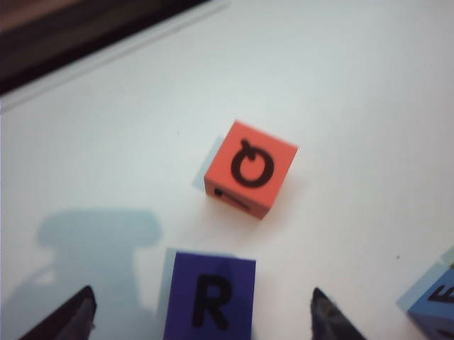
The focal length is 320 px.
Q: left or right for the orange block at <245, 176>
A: right
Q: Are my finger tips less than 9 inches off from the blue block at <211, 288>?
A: yes
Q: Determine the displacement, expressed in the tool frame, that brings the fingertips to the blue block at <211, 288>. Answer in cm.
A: 0.4 centimeters to the left, then 7.8 centimeters down, then 7.2 centimeters forward
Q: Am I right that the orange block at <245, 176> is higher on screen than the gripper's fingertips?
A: yes
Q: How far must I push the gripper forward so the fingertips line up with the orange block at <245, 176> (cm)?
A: 12.7 centimeters
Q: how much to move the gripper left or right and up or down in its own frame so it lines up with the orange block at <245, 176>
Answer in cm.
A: 1.6 centimeters to the right, then 3.1 centimeters down
